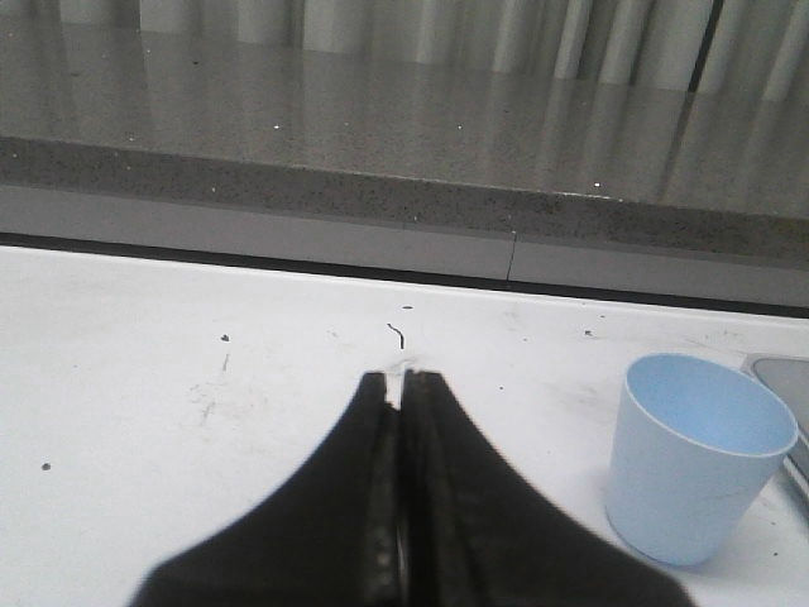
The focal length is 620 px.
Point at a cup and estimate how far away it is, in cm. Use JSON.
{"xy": [689, 490], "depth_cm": 27.7}
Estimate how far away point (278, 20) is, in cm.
107.8
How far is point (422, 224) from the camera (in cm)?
52.8
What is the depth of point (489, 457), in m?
0.09
